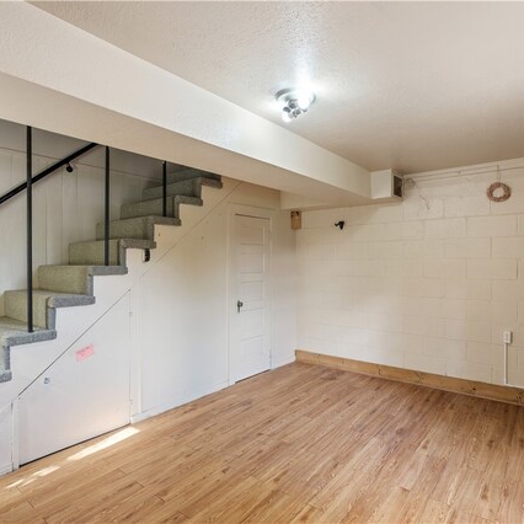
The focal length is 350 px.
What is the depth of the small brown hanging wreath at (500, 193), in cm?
348.8
